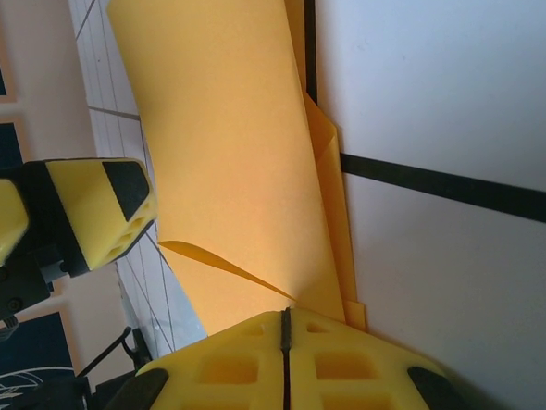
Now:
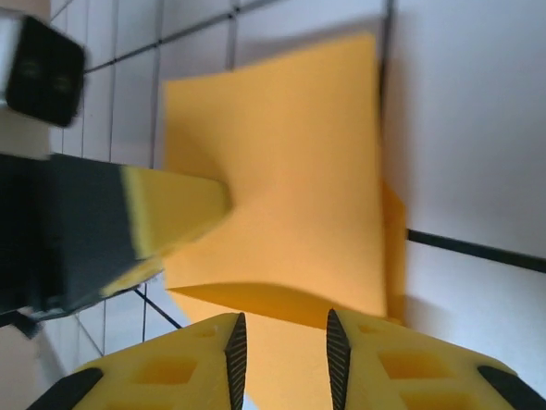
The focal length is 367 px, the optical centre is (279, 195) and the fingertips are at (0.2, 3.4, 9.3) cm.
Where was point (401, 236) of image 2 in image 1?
[334, 167]
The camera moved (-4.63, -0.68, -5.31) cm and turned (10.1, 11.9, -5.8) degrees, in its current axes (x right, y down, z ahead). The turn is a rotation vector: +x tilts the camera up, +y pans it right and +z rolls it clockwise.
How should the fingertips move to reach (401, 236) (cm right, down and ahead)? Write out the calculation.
In image 1: (334, 167)
Lens distortion: small
With the camera's turn undone = (334, 167) rotated by (-10.1, -11.9, 5.8) degrees = (257, 234)
Disparity in x = 257 - 401 = -144 px
Pixels from centre = 257 - 279 = -22 px
Depth = (focal length * move right - pixels from centre * move ahead) / disparity = (367 * (-4.63) - (-22) * (-5.31)) / (-144) = (-1699.21 - 116.82) / (-144) = -1816.03 / (-144) = 12.6 cm
Right of the camera = (x - centre x) * depth / focal length = (401 - 279) * 12.6 / 367 = 4.2 cm
Down from the camera = (y - centre y) * depth / focal length = (236 - 195) * 12.6 / 367 = 1.4 cm
Offset = (right, down, depth) - fingertips = (4.2, 1.4, 12.6) - (0.2, 3.4, 9.3) = (4.0, -2.0, 3.3) cm
Would the fingertips close on that exact spot? no
